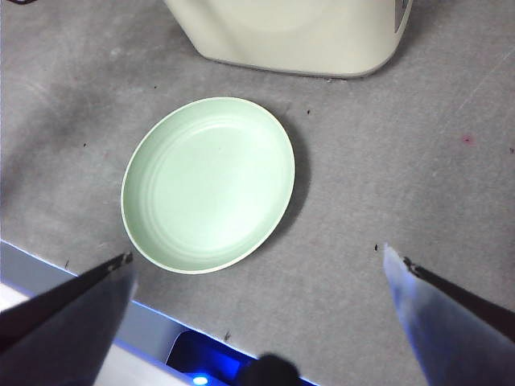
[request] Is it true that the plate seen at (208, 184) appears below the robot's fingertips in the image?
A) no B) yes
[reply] A
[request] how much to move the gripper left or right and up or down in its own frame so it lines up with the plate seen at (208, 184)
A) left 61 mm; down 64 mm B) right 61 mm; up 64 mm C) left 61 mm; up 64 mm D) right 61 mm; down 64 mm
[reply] A
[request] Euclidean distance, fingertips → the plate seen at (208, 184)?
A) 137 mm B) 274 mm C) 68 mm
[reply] B
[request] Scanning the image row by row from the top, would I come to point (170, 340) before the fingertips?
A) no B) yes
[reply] A
